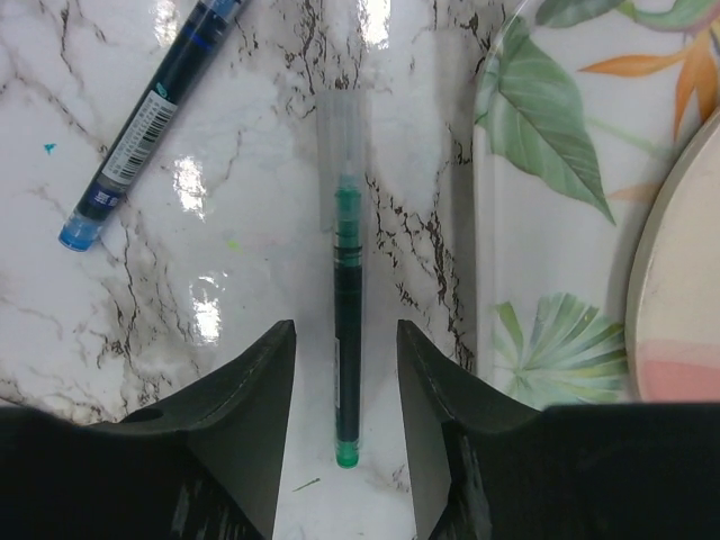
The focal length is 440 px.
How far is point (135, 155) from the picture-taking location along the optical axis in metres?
0.132

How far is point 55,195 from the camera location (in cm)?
14.2

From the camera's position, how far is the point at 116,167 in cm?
13.2

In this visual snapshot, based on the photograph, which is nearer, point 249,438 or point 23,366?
point 249,438

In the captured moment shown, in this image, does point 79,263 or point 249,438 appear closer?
point 249,438

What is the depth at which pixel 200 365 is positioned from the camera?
16.6 cm

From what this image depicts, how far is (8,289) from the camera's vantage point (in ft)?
0.498

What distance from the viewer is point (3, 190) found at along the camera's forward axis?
14.1 cm

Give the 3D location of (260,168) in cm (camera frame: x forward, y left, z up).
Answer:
(14.4, 3.3, 3.4)

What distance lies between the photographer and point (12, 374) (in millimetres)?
163

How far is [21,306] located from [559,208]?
0.626 feet

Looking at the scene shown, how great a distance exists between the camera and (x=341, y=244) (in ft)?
0.483

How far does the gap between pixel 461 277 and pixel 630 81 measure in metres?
0.082

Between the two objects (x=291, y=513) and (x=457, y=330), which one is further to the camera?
(x=291, y=513)

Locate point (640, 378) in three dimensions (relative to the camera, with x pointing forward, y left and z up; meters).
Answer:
(0.156, -0.099, -0.038)

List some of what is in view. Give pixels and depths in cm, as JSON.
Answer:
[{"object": "blue pen", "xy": [146, 124], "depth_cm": 12.9}, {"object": "pen cap", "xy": [341, 129], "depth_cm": 14.1}, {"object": "leaf-printed tray", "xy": [529, 225], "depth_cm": 15.2}, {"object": "glossy marble-patterned table", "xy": [225, 338], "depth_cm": 16.4}, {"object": "slim green pen", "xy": [348, 326], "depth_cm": 15.7}]

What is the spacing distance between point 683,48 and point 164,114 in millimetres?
160

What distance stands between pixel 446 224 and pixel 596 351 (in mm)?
78
